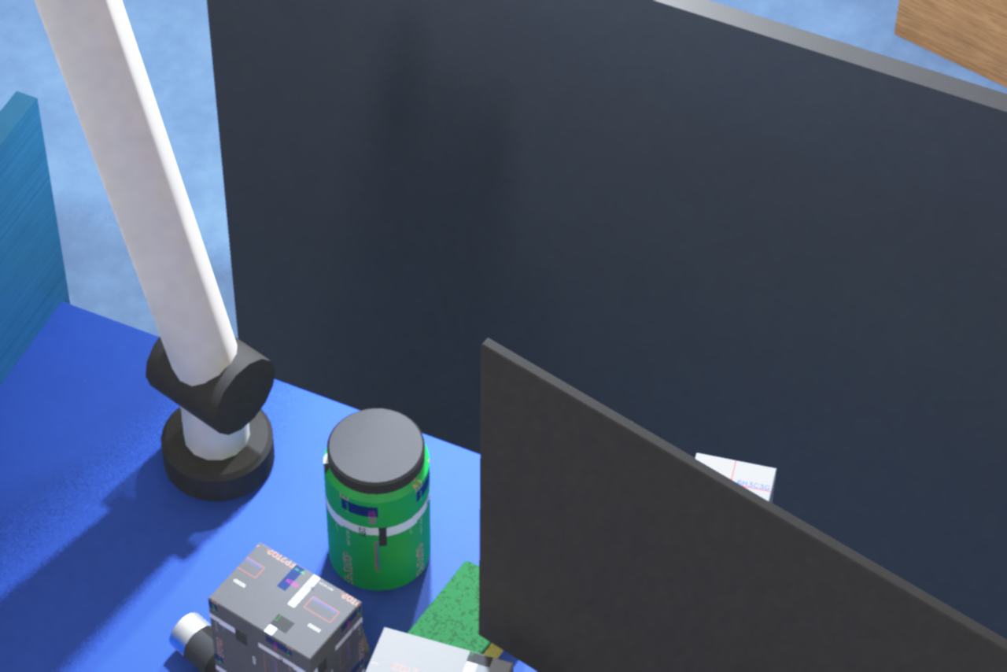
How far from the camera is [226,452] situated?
94.04 inches

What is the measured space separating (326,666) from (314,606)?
46mm

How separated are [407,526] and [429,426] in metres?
0.73

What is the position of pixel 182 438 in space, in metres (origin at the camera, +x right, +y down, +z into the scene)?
(-0.269, 0.086, 2.407)

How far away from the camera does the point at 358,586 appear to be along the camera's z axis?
2346 mm

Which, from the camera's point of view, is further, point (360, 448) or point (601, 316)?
point (601, 316)

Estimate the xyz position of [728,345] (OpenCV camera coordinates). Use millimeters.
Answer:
(212, 9, 2717)

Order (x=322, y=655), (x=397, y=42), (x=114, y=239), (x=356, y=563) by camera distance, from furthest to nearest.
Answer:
(x=114, y=239), (x=397, y=42), (x=356, y=563), (x=322, y=655)

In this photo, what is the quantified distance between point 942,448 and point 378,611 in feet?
2.08

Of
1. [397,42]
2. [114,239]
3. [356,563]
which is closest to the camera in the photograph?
[356,563]

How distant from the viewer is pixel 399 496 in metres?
2.26

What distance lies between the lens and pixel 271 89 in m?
2.73

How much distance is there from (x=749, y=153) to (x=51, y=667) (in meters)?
0.75

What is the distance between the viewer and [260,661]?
7.130 feet

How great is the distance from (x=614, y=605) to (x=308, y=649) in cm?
24.5

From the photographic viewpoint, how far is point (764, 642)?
194.1 cm

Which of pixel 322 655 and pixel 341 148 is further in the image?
pixel 341 148

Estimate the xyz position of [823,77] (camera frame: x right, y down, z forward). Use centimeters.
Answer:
(26.8, -21.7, 241.1)

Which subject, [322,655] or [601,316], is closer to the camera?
[322,655]

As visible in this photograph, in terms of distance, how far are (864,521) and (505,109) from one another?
22.19 inches

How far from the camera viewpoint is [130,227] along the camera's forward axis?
6.979ft

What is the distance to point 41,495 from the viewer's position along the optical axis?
2.41 metres

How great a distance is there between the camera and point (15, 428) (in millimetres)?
2456
